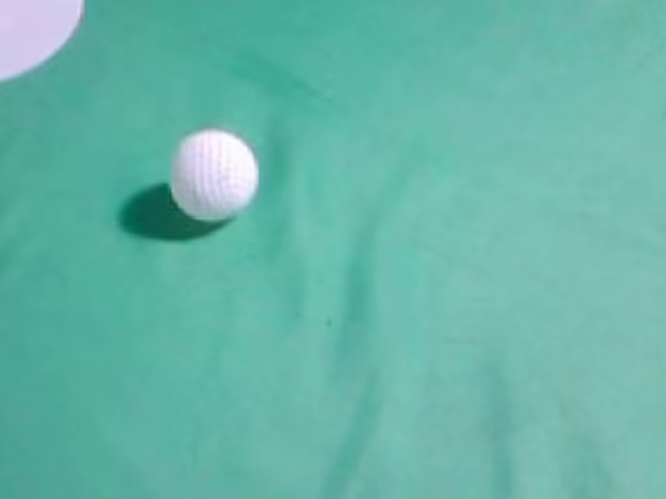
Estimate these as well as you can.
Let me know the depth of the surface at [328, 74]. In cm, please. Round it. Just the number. 58
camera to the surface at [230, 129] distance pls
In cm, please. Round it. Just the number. 56
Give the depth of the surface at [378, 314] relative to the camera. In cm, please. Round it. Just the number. 46
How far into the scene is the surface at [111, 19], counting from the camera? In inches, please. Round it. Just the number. 25
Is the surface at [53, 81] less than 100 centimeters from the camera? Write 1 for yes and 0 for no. 1
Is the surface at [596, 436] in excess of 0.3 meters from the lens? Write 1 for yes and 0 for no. 1
